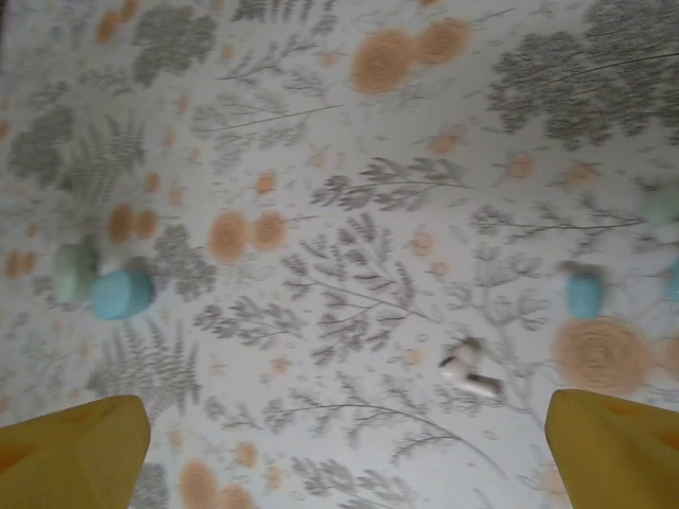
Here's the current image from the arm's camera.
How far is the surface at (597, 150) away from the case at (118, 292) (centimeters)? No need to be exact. approximately 36 cm
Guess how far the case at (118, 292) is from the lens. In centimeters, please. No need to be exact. approximately 35 cm
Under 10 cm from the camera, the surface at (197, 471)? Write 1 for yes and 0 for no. 0
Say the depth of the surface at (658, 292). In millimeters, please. approximately 191 mm
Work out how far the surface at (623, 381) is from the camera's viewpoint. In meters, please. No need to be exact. approximately 0.19 m
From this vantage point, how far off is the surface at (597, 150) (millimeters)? approximately 210 mm
